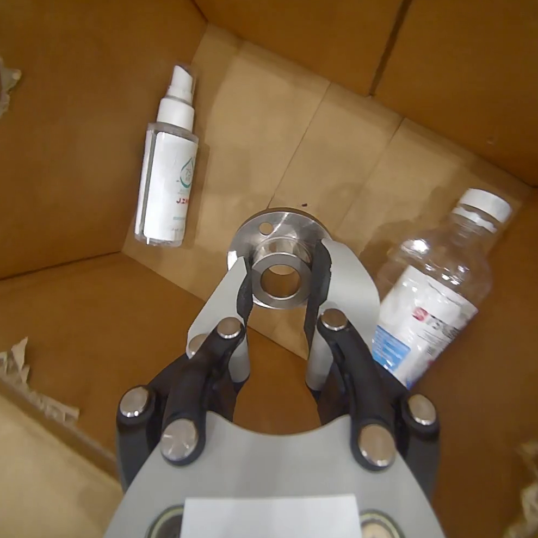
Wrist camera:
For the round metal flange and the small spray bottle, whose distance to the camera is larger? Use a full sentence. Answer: Ranking the round metal flange and the small spray bottle by depth, the farther comes out as the small spray bottle.
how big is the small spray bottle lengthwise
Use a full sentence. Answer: Lengthwise, the small spray bottle comes in at around 5.5 inches.
